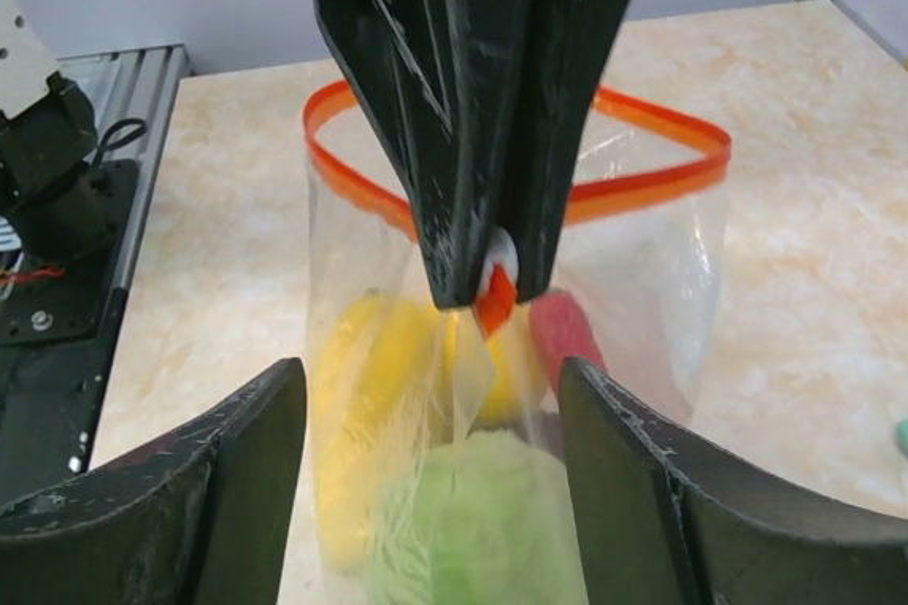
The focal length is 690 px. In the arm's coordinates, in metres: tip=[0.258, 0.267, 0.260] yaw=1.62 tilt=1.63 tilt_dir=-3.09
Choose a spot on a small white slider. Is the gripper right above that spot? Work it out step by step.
Small white slider: at (499, 251)
Where the gripper would land: below the image
Error right in the image ≈ 0.015 m
Error up in the image ≈ 0.013 m
Image right, in the arm's axes = (cos(yaw), sin(yaw)) = (cos(1.62), sin(1.62)) = (-0.049, 0.999)
Image up, in the arm's axes = (-sin(yaw), cos(yaw)) = (-0.999, -0.049)
Move = error right × image right + error up × image up = 0.015 × (-0.049, 0.999) + 0.013 × (-0.999, -0.049) = (-0.014, 0.014) m
New position = tip + move = (0.258, 0.267) + (-0.014, 0.014) = (0.244, 0.281) m
Length of the move = √((-0.014)² + 0.014²) = 0.01980 m
Lined up (within 0.02 m)? 0.01980 < 0.02, so yes
